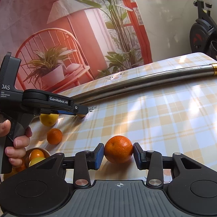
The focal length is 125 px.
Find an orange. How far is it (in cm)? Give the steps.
Pixel: (119, 149)
Edges: (118, 135), (118, 163)
Size in the image = 163 − 135 = 28 px
Physical size ≈ 3.1 cm
Depth = focal length × physical size / size in the image = 125 × 3.1 / 28 = 13.8 cm
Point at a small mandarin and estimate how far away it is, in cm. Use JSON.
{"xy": [54, 136], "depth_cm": 23.2}
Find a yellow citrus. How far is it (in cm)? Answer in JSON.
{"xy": [48, 119], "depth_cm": 27.7}
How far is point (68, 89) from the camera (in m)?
0.70
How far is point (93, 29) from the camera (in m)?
0.60
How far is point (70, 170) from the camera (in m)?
0.17
